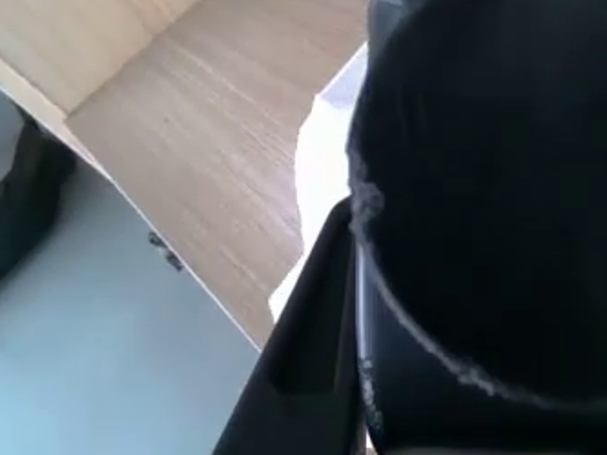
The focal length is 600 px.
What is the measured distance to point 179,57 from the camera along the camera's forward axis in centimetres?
63.0

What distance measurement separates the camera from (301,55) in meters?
0.55

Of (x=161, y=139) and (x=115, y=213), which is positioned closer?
(x=161, y=139)

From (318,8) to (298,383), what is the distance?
55.1 centimetres

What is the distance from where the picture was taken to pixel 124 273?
5.422 ft

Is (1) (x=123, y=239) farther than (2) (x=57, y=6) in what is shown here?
Yes

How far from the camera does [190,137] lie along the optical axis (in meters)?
0.55

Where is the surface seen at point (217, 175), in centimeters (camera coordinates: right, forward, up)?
(-6.6, 50.8, 4.3)

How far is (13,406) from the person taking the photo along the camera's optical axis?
5.105 feet

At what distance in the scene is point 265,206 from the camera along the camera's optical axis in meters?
0.47

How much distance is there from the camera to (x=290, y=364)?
8.4cm

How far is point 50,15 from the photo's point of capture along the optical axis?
1.955ft

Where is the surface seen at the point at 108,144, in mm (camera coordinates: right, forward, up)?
(-177, 597, 78)

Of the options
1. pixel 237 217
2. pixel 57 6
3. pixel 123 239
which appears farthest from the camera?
pixel 123 239

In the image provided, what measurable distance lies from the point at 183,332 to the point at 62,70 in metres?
0.92

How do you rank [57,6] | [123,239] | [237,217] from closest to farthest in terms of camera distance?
[237,217] < [57,6] < [123,239]

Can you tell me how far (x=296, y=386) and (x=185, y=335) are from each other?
1408 millimetres

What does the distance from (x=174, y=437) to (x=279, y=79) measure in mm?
983

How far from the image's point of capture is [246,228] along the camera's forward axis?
46.0 centimetres

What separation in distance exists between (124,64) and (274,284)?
35.2 cm

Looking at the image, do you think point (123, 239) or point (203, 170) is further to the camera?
point (123, 239)

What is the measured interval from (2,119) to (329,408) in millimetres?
2042

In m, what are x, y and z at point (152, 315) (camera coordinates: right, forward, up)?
(-0.355, 1.523, -0.216)
